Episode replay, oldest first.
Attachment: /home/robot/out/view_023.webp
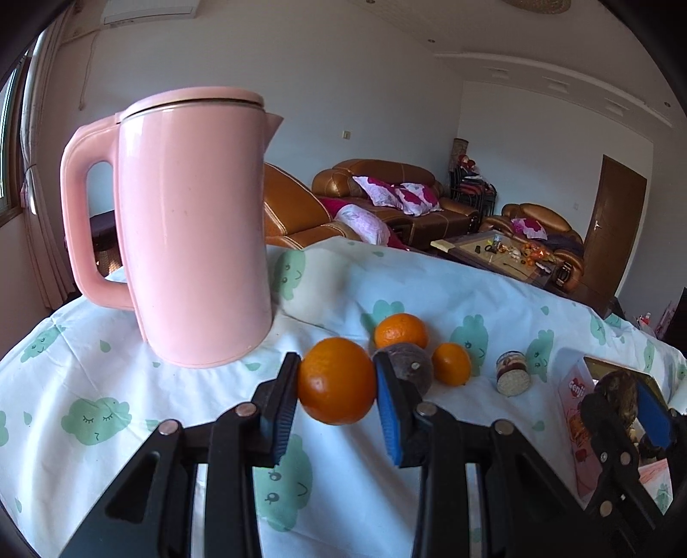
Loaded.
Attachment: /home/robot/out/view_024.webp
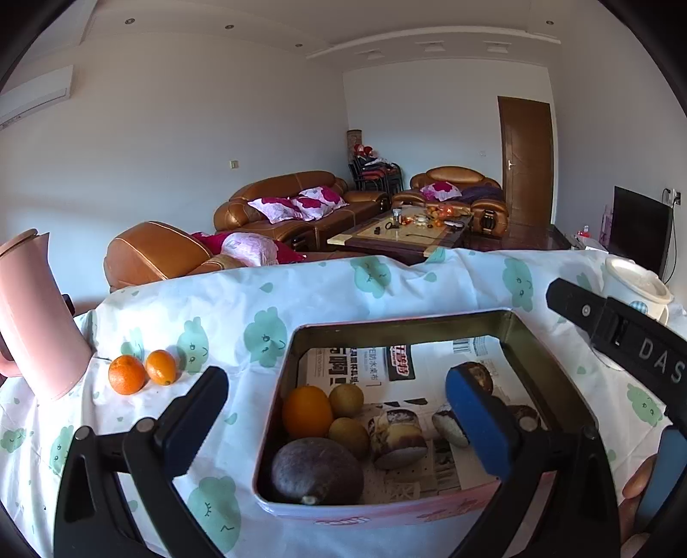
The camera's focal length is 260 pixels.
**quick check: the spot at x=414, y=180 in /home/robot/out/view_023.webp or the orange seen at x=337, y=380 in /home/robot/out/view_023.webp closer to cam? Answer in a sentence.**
Of the spot at x=414, y=180 in /home/robot/out/view_023.webp and the orange seen at x=337, y=380 in /home/robot/out/view_023.webp, nearest the camera position is the orange seen at x=337, y=380 in /home/robot/out/view_023.webp.

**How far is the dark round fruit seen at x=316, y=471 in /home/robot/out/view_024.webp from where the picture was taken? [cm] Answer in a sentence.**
The dark round fruit seen at x=316, y=471 in /home/robot/out/view_024.webp appears at a camera distance of 10.0 centimeters.

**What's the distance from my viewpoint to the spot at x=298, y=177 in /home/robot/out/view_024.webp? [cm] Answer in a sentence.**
The estimated depth of the spot at x=298, y=177 in /home/robot/out/view_024.webp from the camera is 301.0 centimeters.

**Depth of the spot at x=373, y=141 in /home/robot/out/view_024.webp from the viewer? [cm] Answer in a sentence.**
Measured from the camera, the spot at x=373, y=141 in /home/robot/out/view_024.webp is 398.2 centimeters away.

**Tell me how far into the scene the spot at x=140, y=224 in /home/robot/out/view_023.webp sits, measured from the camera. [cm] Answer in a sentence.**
The spot at x=140, y=224 in /home/robot/out/view_023.webp is at a depth of 13.9 centimeters.

